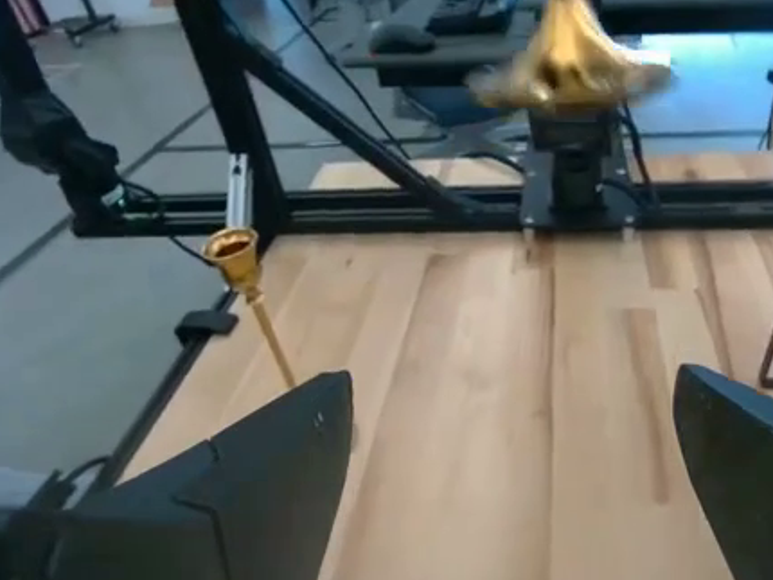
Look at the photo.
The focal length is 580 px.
| end effector to the gold candle stick holder seen at 231,245 axial | 0.240m |
| the gold candle stick holder seen at 231,245 lateral offset from jaws | 0.151m left |
